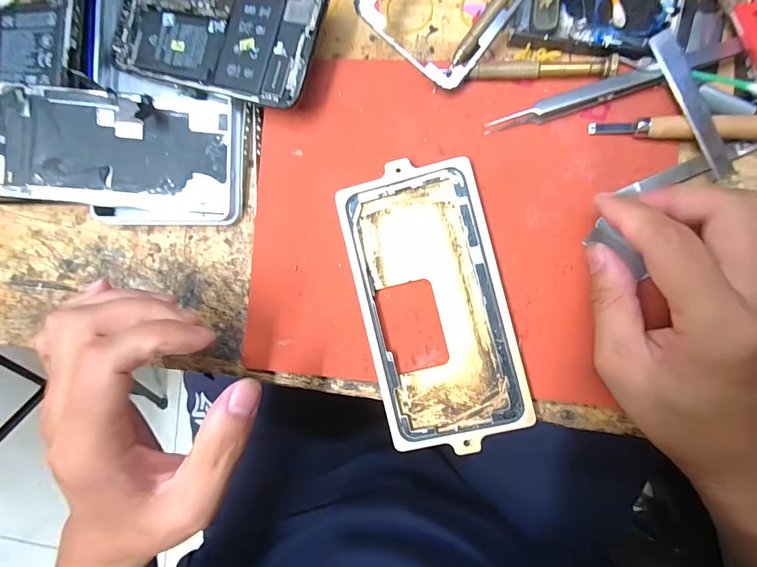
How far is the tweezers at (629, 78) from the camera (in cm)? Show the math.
Edge pixels: (485, 131), (740, 44)
Physical span across the line of sight ≈ 15.3 cm
Span in the image = √((740 - 485)² + (131 - 44)²) = 269 px
Focal length ≈ 390 px
Depth = focal length · physical span / span in the image = 390 · 15.3 / 269 = 22.2 cm
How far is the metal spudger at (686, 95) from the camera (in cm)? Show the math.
Edge pixels: (658, 32), (729, 177)
Physical span across the line of sight ≈ 8.7 cm
Span in the image = √((729 - 658)² + (177 - 32)²) = 161 px
Depth = focal length · physical span / span in the image = 390 · 8.7 / 161 = 21.1 cm
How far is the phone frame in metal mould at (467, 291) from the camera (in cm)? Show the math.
Edge pixels: (397, 160), (471, 454)
Physical span across the line of sight ≈ 18.5 cm
Span in the image = √((471 - 397)² + (454 - 160)²) = 303 px
Depth = focal length · physical span / span in the image = 390 · 18.5 / 303 = 23.8 cm
